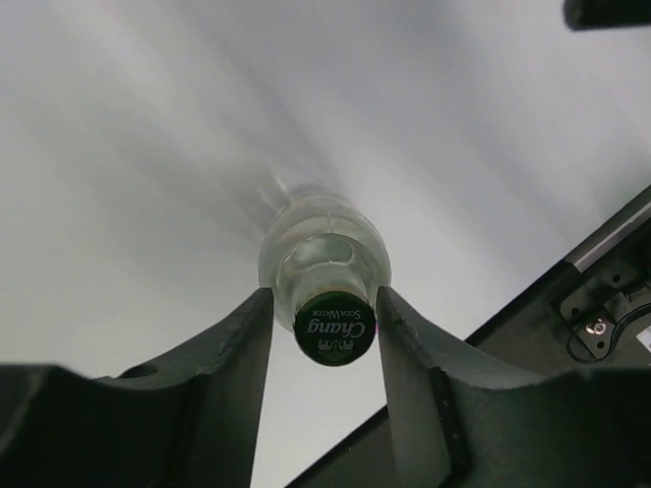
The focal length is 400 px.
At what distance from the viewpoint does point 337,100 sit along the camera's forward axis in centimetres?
27.2

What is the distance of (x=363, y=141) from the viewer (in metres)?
0.280

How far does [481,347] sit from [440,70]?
0.214 metres

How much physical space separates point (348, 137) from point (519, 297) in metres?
0.186

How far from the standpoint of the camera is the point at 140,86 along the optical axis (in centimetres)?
26.2

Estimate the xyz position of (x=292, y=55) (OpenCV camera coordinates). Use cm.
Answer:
(-2.4, -12.8, 26.3)

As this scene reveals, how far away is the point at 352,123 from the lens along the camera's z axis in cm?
27.6

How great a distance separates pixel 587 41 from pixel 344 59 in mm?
171

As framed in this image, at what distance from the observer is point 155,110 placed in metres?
0.266

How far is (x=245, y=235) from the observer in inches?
11.43

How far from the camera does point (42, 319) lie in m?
0.295

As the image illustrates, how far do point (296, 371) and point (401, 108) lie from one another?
21.6 centimetres

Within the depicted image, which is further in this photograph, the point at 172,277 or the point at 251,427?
the point at 172,277

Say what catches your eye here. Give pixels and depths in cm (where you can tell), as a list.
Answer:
- green cap [335, 327]: 12.9 cm
- Chang soda water bottle [323, 245]

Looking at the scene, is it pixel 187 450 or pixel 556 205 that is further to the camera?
pixel 556 205

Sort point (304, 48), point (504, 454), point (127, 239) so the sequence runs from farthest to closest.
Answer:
1. point (127, 239)
2. point (304, 48)
3. point (504, 454)

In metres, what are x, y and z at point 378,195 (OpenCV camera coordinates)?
(0.036, -0.037, 0.290)

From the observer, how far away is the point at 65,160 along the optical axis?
270 mm
